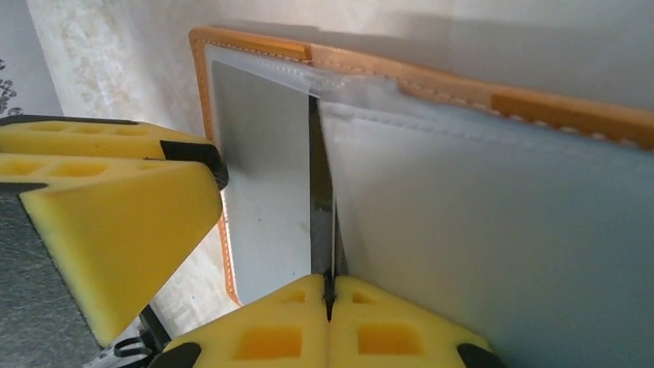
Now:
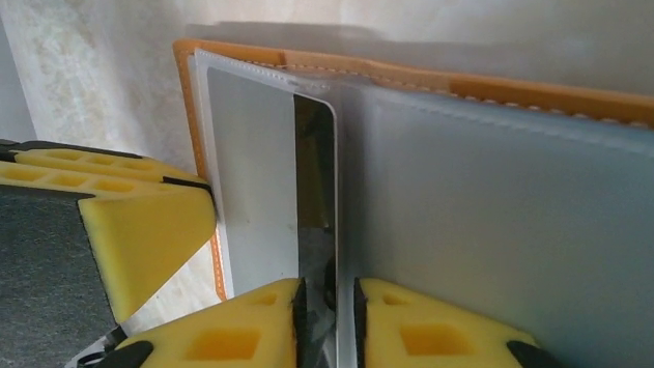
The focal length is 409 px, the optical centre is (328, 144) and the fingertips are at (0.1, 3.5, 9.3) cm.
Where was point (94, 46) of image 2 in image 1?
[120, 31]
